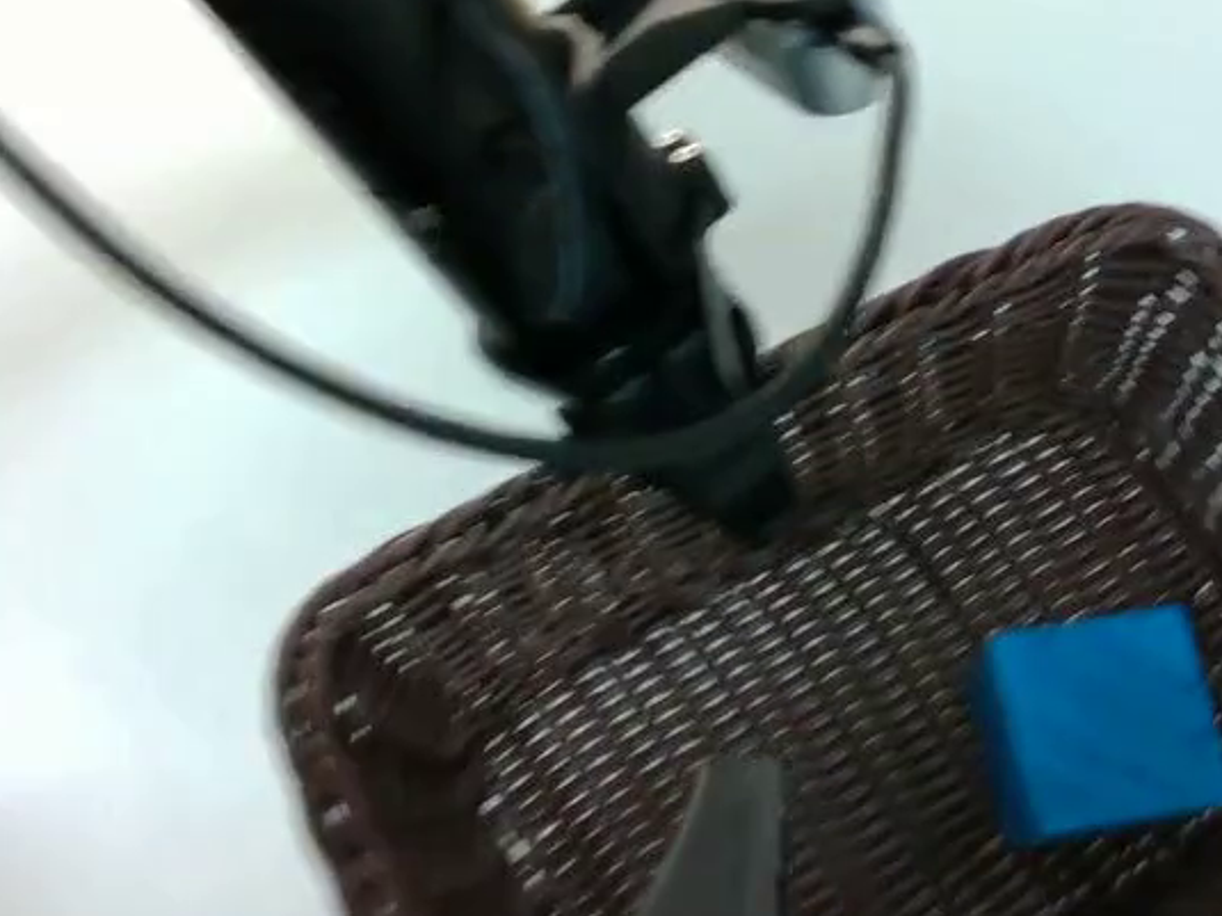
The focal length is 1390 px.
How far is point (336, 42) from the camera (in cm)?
26.6
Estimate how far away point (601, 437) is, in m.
0.338
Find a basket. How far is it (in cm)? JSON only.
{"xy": [1081, 423], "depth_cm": 49.3}
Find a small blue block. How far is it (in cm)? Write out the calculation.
Position in the image: (1092, 709)
Edges: (984, 745), (1211, 702)
Span in pixels = sqrt((1211 - 984)^2 + (745 - 702)^2) = 231 px
Actual span ≈ 6.6 cm
Distance = focal length * actual span / span in pixels = 1390 * 6.6 / 231 = 39.7 cm
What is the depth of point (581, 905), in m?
0.422
